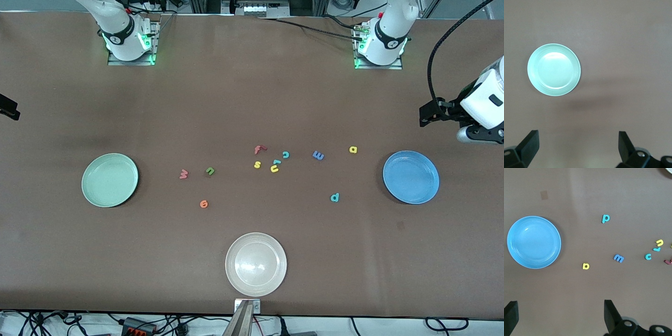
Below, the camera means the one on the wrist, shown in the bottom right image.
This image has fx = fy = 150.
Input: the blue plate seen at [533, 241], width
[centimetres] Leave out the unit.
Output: 19.7
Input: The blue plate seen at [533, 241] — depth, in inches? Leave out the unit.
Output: 21.7
